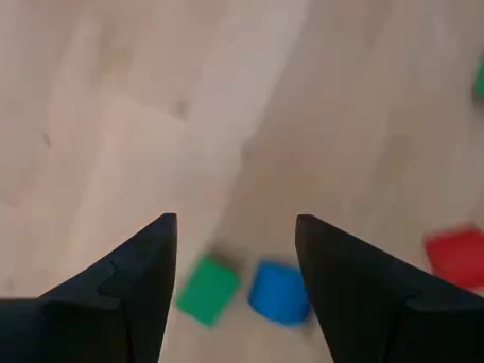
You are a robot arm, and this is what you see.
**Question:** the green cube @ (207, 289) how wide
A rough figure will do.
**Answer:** 3 cm

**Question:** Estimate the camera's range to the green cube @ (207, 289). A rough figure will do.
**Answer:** 21 cm

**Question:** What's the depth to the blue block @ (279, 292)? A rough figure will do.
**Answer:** 21 cm

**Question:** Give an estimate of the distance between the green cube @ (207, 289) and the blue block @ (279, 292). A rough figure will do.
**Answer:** 4 cm

